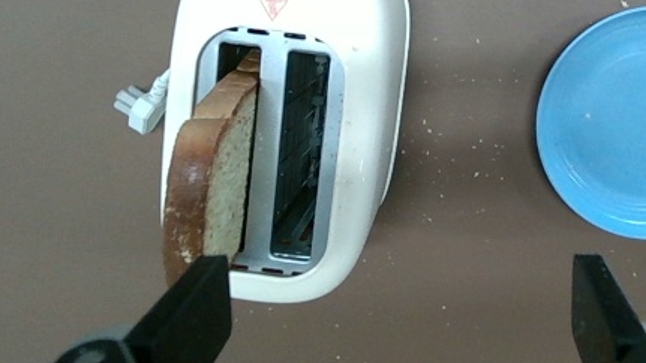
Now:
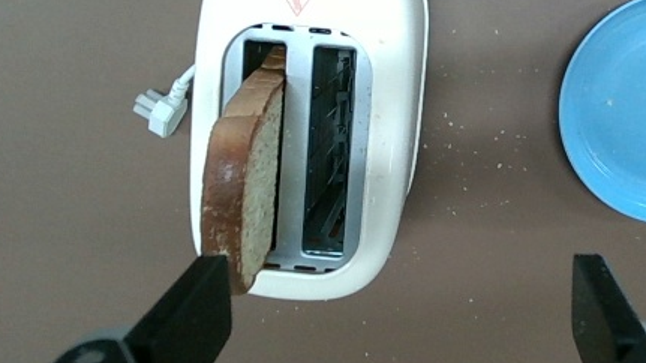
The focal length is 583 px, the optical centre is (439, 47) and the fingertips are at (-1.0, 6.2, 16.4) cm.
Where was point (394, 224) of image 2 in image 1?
[364, 229]
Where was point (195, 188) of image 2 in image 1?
[163, 188]
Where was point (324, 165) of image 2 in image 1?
[299, 168]
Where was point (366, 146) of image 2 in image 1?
[336, 151]
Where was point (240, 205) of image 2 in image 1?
[204, 207]
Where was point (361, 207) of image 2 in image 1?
[330, 212]
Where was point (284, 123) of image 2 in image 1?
[256, 126]
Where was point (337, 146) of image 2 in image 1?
[314, 149]
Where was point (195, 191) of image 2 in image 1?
[163, 191]
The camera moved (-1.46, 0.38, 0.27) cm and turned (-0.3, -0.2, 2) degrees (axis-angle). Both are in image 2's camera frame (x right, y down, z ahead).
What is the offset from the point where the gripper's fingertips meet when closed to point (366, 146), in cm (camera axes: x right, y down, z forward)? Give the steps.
Same point in image 1: (336, 151)
Lens distortion: small
Corrected for the turn = (336, 151) rotated by (0.3, 0.2, -2) degrees = (342, 151)
Disparity in x = 342 − 366 = -24 px
Pixels from centre = 342 − 439 = -97 px
Depth = (focal length × move right − pixels from centre × move ahead) ÷ disparity = (583 × (-1.46) − (-97) × 0.27) ÷ (-24) = (-851.18 − (-26.19)) ÷ (-24) = -824.99 ÷ (-24) = 34.4 cm
Right of the camera = (x − centre x) × depth ÷ focal length = (366 − 439) × 34.4 ÷ 583 = -4.3 cm
Down from the camera = (y − centre y) × depth ÷ focal length = (146 − 47) × 34.4 ÷ 583 = 5.8 cm
From the fingertips = (right, down, depth) − fingertips = (-4.3, 5.8, 34.4) − (-1.0, 6.2, 16.4) = (-3.3, -0.4, 18.0) cm
Between the fingers? no
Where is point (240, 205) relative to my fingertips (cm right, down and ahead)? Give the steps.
Same point in image 1: (204, 207)
Lens distortion: small
Corrected for the turn = (204, 207) rotated by (0.3, 0.2, -2) degrees = (212, 212)
Disparity in x = 212 − 240 = -28 px
Pixels from centre = 212 − 439 = -227 px
Depth = (focal length × move right − pixels from centre × move ahead) ÷ disparity = (583 × (-1.46) − (-227) × 0.27) ÷ (-28) = (-851.18 − (-61.29)) ÷ (-28) = -789.89 ÷ (-28) = 28.2 cm
Right of the camera = (x − centre x) × depth ÷ focal length = (240 − 439) × 28.2 ÷ 583 = -9.6 cm
Down from the camera = (y − centre y) × depth ÷ focal length = (205 − 47) × 28.2 ÷ 583 = 7.6 cm
From the fingertips = (right, down, depth) − fingertips = (-9.6, 7.6, 28.2) − (-1.0, 6.2, 16.4) = (-8.6, 1.4, 11.8) cm
Between the fingers? no
